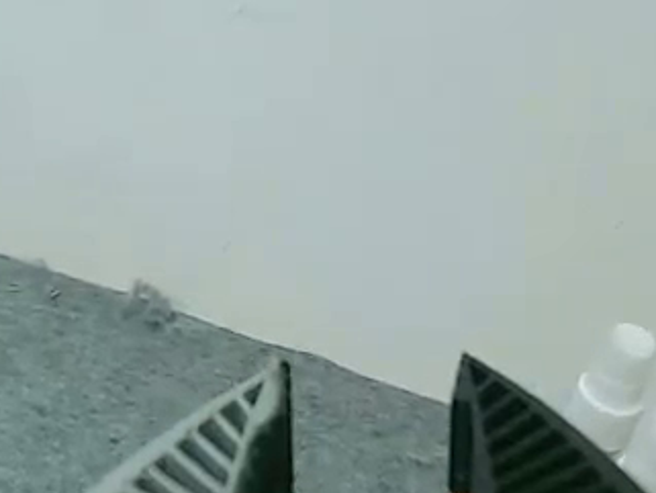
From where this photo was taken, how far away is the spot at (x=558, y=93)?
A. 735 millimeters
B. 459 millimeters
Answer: B.
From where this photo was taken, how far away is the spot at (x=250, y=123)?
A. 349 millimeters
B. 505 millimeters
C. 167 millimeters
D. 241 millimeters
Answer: B.
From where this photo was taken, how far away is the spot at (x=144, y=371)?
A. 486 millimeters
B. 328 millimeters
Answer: A.
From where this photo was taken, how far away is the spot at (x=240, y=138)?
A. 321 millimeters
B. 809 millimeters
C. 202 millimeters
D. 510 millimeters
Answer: D.
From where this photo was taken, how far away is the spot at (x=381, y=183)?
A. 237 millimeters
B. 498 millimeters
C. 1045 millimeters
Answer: B.
